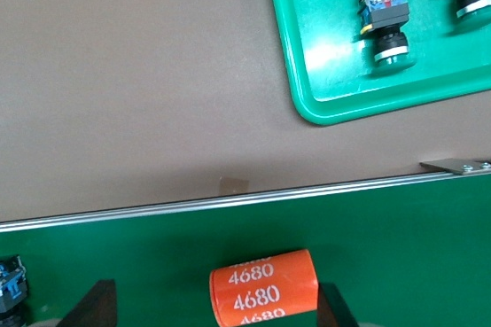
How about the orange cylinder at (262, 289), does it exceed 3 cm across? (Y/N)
Y
